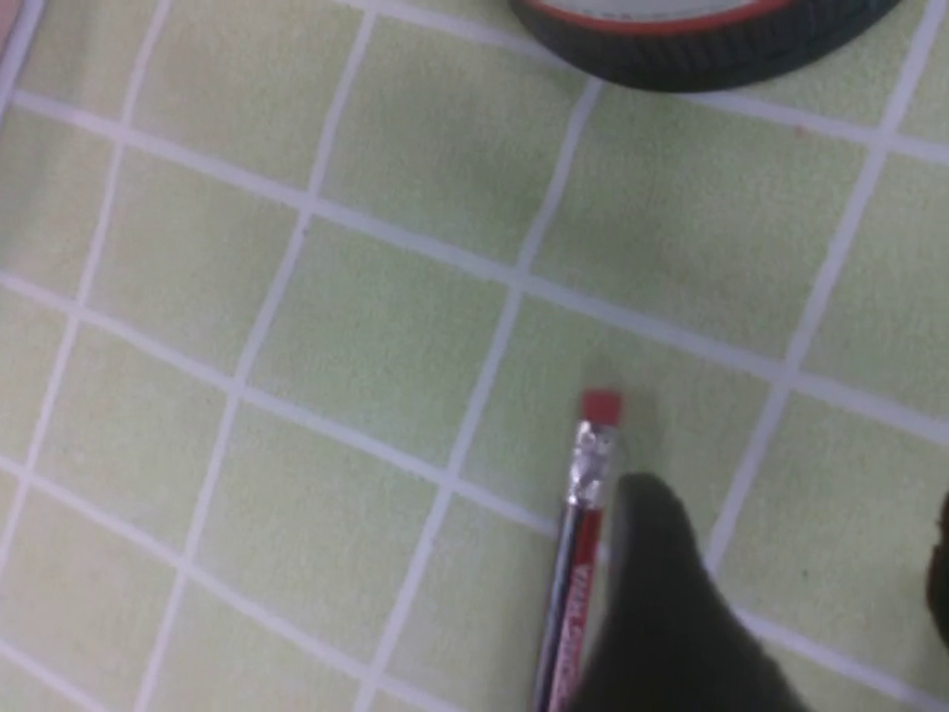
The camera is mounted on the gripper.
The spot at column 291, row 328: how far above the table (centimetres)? approx. 0.0 cm
